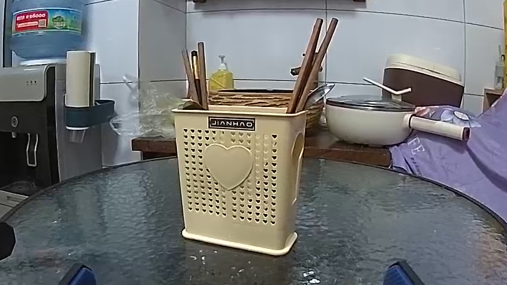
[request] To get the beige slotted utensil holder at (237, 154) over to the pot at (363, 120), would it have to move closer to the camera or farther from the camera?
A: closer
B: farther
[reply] B: farther
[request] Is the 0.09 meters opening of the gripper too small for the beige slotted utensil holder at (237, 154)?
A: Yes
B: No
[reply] A: Yes
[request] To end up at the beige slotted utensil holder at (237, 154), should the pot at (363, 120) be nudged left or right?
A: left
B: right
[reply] A: left
